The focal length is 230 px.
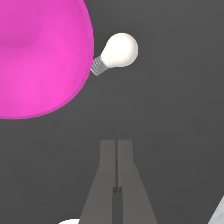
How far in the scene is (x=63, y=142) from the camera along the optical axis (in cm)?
29.3

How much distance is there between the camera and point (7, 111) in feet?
0.646

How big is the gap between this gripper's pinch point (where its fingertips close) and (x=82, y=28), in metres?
0.085

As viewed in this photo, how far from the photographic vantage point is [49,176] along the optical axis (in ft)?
1.132

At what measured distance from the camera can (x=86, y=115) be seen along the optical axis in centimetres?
26.3

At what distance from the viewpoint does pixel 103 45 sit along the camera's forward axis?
0.206 metres

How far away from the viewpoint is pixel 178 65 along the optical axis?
8.73 inches

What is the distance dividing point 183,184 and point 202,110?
0.161m

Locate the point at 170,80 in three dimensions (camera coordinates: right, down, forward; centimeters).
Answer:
(5.9, -3.1, 23.4)

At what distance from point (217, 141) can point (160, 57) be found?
6.13 inches

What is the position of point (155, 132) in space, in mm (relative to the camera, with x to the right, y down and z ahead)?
(53, 26, 286)

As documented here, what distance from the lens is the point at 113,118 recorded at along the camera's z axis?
0.267 m

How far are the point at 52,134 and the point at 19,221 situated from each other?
0.871 feet

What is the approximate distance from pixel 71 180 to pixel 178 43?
0.823 feet

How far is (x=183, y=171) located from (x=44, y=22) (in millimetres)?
279

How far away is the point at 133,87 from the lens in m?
0.238

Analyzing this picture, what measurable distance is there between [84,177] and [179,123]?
16.5 centimetres

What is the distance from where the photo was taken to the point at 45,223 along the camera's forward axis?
452 mm

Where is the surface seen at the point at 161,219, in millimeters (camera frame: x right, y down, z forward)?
(100, 216, 463)
